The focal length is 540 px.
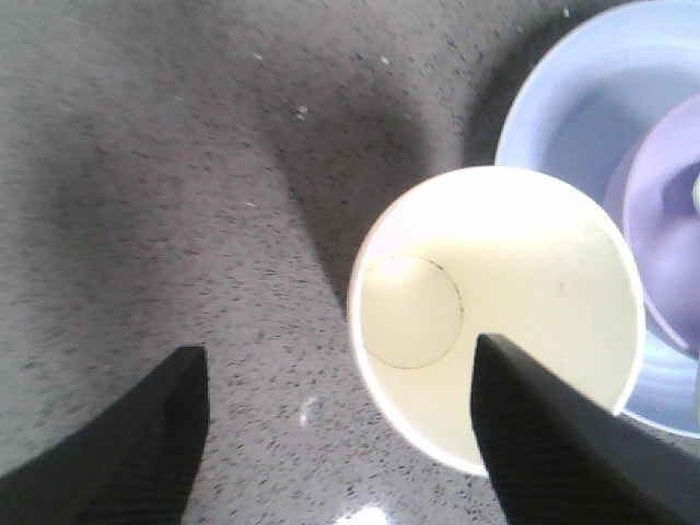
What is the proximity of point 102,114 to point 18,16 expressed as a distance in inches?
2.73

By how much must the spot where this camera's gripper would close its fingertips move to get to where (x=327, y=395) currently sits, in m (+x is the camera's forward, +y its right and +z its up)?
(0.155, -0.006, -0.050)

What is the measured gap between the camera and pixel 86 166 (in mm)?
281

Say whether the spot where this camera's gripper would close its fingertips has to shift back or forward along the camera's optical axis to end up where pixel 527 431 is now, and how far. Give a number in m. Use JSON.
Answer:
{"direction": "back", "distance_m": 0.030}

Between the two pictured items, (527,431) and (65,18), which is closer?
(527,431)

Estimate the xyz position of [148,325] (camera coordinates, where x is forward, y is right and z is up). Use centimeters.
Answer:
(27.3, -9.6, -4.4)

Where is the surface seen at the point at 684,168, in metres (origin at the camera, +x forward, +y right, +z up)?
(0.287, 0.182, 0.037)

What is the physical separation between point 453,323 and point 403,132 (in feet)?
0.347

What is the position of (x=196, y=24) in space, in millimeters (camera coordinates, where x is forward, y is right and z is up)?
(294, -77, 116)

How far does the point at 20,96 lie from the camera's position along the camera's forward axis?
0.926 ft

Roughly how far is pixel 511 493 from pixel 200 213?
0.219 metres

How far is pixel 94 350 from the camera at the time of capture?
0.270 m

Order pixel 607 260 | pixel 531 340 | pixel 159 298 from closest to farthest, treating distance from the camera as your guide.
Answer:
pixel 607 260 → pixel 531 340 → pixel 159 298

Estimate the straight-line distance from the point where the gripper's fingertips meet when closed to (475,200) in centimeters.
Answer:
8.3

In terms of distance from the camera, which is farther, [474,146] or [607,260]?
[474,146]

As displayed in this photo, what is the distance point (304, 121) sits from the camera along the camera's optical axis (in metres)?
0.292

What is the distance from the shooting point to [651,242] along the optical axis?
0.287 meters

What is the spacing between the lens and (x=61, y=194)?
278mm

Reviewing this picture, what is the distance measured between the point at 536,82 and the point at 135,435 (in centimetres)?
26.1

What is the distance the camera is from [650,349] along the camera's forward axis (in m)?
0.280

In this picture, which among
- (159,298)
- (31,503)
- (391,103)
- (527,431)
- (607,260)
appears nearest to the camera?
(31,503)

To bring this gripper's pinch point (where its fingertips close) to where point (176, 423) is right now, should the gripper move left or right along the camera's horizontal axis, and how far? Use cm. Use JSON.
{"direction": "left", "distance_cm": 2.9}

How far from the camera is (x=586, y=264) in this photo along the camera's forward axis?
0.174m

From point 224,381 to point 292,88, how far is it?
0.521 ft

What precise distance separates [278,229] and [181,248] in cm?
5.1

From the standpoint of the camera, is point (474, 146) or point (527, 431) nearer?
point (527, 431)

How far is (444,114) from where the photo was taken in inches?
11.74
